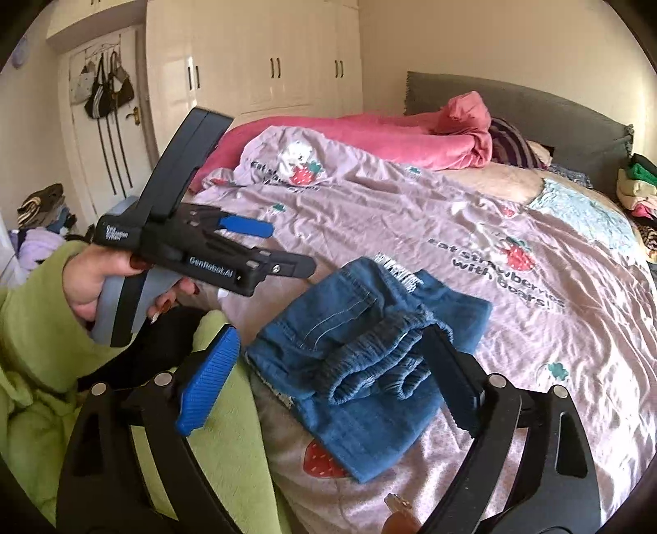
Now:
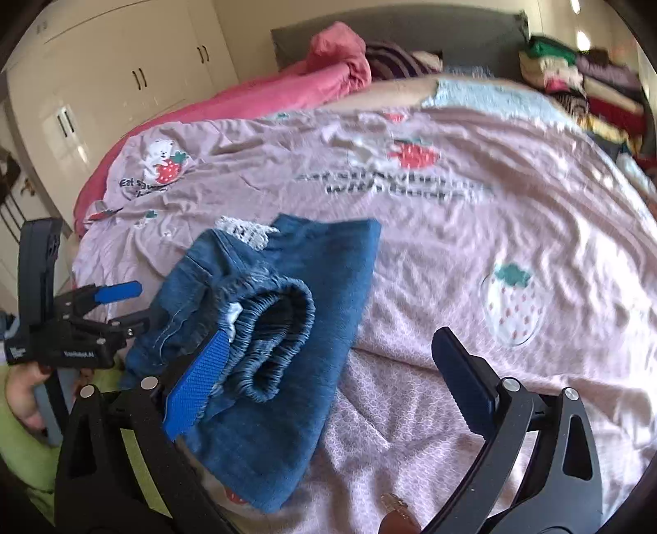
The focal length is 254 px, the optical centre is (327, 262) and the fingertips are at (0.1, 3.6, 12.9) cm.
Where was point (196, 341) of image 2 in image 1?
[364, 344]
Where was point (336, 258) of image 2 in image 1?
[464, 321]
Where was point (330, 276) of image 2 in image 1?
[457, 331]
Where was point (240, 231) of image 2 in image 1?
[394, 271]
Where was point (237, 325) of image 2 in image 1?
[400, 343]
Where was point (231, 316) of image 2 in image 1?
[402, 336]
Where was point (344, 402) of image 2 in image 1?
[441, 415]
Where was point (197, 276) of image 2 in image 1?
[359, 293]
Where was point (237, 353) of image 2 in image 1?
[393, 362]
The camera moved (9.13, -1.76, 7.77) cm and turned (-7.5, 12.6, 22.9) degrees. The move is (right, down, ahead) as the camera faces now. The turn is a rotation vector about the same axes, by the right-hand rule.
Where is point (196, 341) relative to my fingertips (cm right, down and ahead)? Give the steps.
Match in image 1: (364, 344)
Lens distortion: too large to triangulate
Estimated depth ≈ 14.3 cm
Right of the camera ≈ -8.6 cm
Down from the camera ≈ 5.2 cm
Offset = (right, down, depth) − fingertips = (-8.6, 5.2, 14.3) − (0.1, 3.6, 12.9) = (-8.7, 1.6, 1.4) cm
Is that point where the fingertips would close? no
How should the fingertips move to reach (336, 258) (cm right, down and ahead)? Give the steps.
Match in image 1: (464, 321)
Lens distortion: too large to triangulate
Estimated depth ≈ 19.7 cm
Right of the camera = (x − centre x) × depth ÷ focal length = (336 − 327) × 19.7 ÷ 254 = 0.7 cm
Down from the camera = (y − centre y) × depth ÷ focal length = (258 − 262) × 19.7 ÷ 254 = -0.3 cm
Offset = (right, down, depth) − fingertips = (0.7, -0.3, 19.7) − (0.1, 3.6, 12.9) = (0.6, -3.9, 6.8) cm
Is that point where the fingertips would close? no
